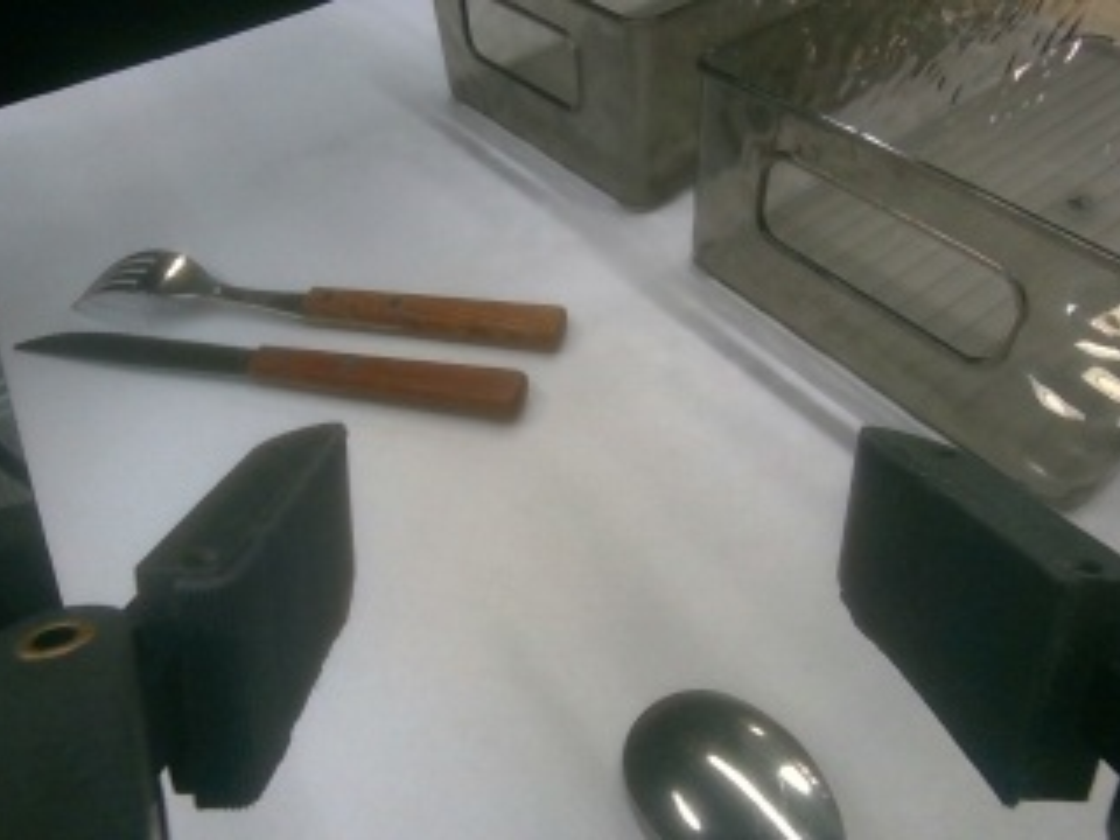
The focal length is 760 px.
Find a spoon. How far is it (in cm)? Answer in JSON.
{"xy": [722, 775], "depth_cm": 17.1}
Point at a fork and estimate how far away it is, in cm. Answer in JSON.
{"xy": [155, 271], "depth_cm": 29.3}
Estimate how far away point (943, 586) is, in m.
0.080
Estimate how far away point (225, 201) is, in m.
0.345
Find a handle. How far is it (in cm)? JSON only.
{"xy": [463, 390], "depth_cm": 24.1}
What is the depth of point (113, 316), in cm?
29.9
